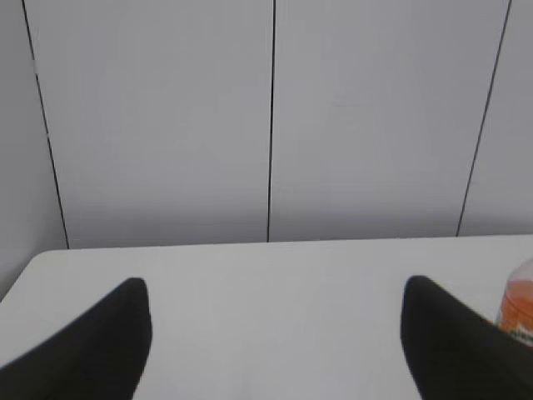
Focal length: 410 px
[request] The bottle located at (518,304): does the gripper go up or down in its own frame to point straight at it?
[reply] down
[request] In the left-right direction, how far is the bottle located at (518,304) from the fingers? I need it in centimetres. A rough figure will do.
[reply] right by 18 centimetres
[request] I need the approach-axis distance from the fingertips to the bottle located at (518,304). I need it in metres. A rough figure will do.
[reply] 0.15 metres
